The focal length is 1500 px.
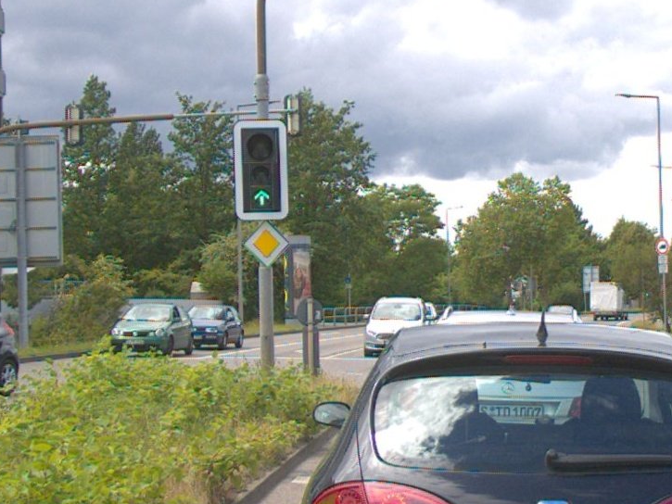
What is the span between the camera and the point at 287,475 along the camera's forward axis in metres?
13.2

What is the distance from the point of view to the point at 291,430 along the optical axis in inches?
543

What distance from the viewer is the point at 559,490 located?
4503 mm

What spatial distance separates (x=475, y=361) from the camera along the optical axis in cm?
495

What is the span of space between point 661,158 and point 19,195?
32.4m

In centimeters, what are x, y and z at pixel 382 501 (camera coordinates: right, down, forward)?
(14, 74, 464)

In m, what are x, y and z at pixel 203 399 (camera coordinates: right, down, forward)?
(-1.23, 1.33, 14.19)

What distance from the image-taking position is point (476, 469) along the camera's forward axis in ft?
14.8

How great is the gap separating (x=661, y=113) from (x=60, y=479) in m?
60.1

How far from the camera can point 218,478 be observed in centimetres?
1061

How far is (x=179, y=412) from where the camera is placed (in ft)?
39.7

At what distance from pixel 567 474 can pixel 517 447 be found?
0.59 m

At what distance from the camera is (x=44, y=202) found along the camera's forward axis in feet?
141

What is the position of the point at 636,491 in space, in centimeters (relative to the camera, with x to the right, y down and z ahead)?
(91, 70, 449)

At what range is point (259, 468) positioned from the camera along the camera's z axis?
1066 cm

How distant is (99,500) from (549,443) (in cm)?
306

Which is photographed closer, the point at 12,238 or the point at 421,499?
the point at 421,499

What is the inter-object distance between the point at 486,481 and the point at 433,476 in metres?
0.17

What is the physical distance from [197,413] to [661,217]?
5385 cm
